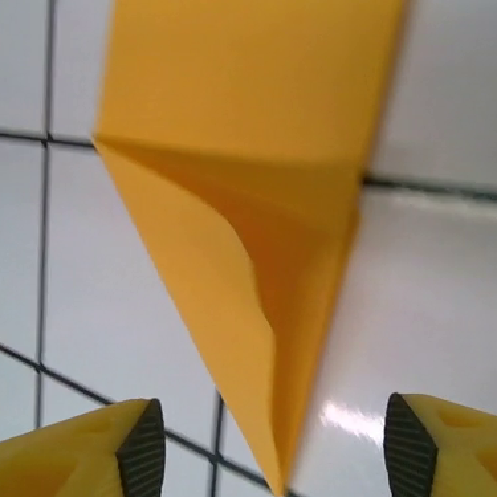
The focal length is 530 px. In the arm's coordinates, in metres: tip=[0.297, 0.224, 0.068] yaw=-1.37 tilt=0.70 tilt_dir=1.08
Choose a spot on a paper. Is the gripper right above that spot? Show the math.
Paper: pixel (256, 23)
Where the gripper would land: (390, 349)
Error right in the image ≈ -0.039 m
Error up in the image ≈ 0.094 m
Image right, in the arm's axes = (cos(yaw), sin(yaw)) = (cos(-1.37), sin(-1.37)) = (0.199, -0.980)
Image up, in the arm's axes = (-sin(yaw), cos(yaw)) = (0.980, 0.199)
Move = error right × image right + error up × image up = -0.039 × (0.199, -0.980) + 0.094 × (0.980, 0.199) = (0.084, 0.057) m
Target = tip + move = (0.297, 0.224) + (0.084, 0.057) = (0.381, 0.281) m
Length of the move = √(0.084² + 0.057²) = 0.102 m
Lined up (within 0.02 m)? 0.102 ≥ 0.02, so no
